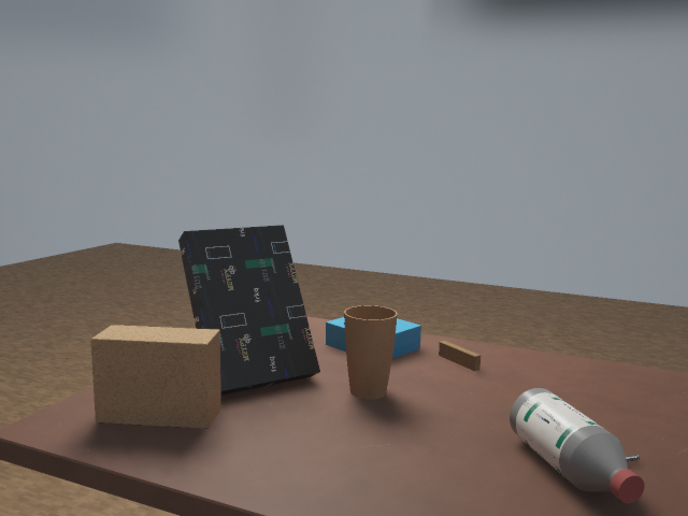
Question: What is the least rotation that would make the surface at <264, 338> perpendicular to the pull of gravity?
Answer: About 58°.

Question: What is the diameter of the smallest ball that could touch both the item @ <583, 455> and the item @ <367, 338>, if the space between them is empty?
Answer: About 19.2cm.

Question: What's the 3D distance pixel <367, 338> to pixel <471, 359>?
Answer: About 23.5cm.

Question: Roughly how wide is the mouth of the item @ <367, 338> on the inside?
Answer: About 7.2cm.

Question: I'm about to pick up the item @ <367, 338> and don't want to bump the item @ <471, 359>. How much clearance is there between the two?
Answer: About 16.5cm.

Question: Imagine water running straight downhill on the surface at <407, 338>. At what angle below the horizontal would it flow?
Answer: About 90°.

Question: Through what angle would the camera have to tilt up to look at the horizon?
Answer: About 11°.

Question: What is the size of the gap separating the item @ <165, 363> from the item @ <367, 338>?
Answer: About 17.7cm.

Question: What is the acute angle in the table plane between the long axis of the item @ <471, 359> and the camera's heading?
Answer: About 34°.

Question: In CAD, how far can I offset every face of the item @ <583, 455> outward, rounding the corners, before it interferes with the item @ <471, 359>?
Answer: About 23.0cm.

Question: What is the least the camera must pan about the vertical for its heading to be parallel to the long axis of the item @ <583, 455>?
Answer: About 15°.

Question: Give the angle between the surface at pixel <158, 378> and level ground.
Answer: About 90°.

